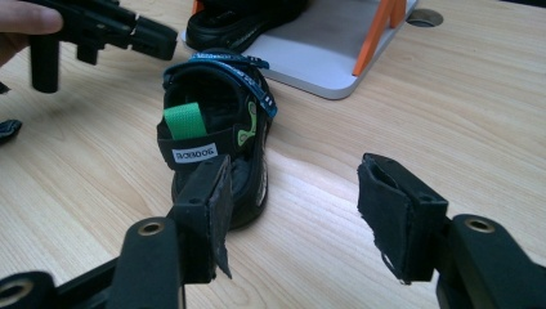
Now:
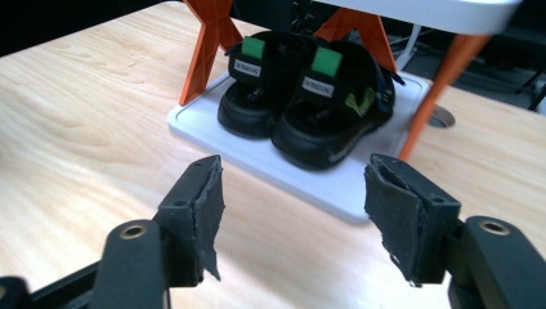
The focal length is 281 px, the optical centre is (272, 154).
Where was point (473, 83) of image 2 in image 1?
hidden
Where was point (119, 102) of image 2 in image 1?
hidden
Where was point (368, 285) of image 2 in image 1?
[334, 136]
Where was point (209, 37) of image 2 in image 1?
out of view
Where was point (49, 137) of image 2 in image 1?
hidden
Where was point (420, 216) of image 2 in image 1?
on the gripper
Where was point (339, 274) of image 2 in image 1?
[311, 131]
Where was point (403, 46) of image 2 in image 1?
out of view
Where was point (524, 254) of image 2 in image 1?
on the gripper
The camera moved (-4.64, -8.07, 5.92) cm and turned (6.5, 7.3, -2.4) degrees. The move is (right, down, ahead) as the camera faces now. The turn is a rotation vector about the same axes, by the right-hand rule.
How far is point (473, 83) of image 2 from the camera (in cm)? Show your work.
In image 1: hidden, so can't triangulate
Depth by eye ≈ 183.4 cm
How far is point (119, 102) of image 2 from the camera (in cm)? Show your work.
In image 1: hidden, so can't triangulate
Depth by eye ≈ 34.0 cm
